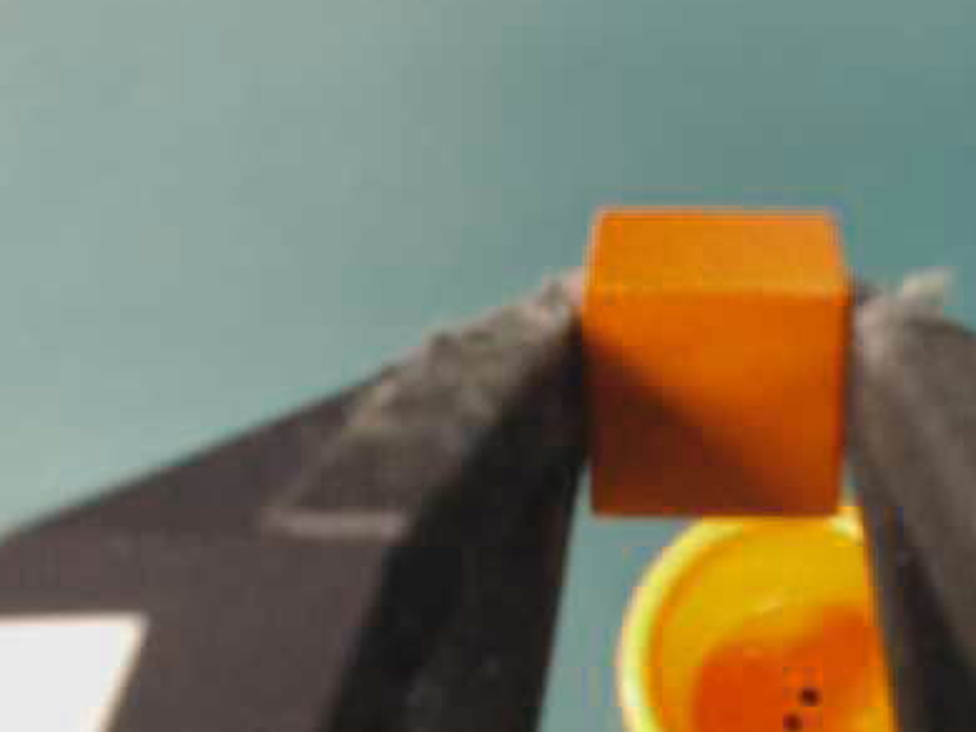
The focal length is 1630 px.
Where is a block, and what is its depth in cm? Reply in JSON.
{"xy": [711, 307], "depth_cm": 14.6}
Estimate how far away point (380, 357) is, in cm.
35.8
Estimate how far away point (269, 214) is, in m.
0.38
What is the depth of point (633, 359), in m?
0.15
